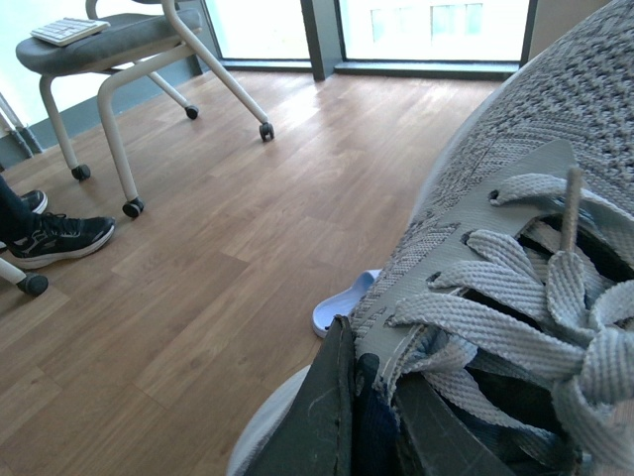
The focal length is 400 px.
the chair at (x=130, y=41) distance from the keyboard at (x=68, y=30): 15 centimeters
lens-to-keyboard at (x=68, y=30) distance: 99 centimeters
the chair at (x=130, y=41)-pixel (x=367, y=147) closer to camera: the chair at (x=130, y=41)
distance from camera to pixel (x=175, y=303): 85 centimeters
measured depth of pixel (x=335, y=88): 168 centimeters
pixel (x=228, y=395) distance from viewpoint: 65 centimeters
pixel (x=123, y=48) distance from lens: 101 centimeters
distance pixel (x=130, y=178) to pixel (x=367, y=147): 71 centimeters
